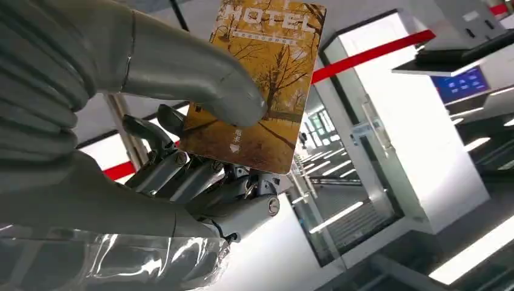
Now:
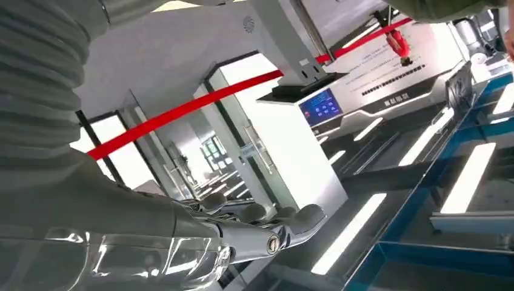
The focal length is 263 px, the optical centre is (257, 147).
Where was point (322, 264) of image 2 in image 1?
[447, 271]
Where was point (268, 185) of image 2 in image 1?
[381, 168]
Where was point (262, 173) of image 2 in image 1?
[376, 155]
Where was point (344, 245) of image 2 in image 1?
[481, 256]
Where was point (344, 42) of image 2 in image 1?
out of view
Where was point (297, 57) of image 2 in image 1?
[461, 10]
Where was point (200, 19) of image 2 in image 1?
out of view
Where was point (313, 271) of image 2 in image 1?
[431, 275]
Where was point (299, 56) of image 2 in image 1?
[464, 8]
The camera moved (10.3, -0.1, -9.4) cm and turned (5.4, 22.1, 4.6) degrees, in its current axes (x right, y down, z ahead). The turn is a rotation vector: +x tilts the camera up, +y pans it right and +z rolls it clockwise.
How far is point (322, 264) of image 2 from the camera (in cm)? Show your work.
Same point in image 1: (447, 271)
Lens distortion: small
Corrected for the turn = (447, 271) rotated by (-5.4, -22.1, -4.6) degrees = (334, 267)
Disparity in x = 334 - 322 = 12 px
Pixels from centre = 334 - 257 = 77 px
Depth = (focal length * move right - pixels from centre * move ahead) / disparity = (263 * 10.3 - 77 * (-9.4)) / 12 = (2708.9 - (-723.8)) / 12 = 3432.7 / 12 = 286.1 cm
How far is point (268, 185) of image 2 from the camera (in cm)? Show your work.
Same point in image 1: (381, 168)
Lens distortion: small
Corrected for the turn = (381, 168) rotated by (-5.4, -22.1, -4.6) degrees = (274, 185)
Disparity in x = 274 - 268 = 6 px, too small to triangulate
Estimated depth ≈ 415.1 cm
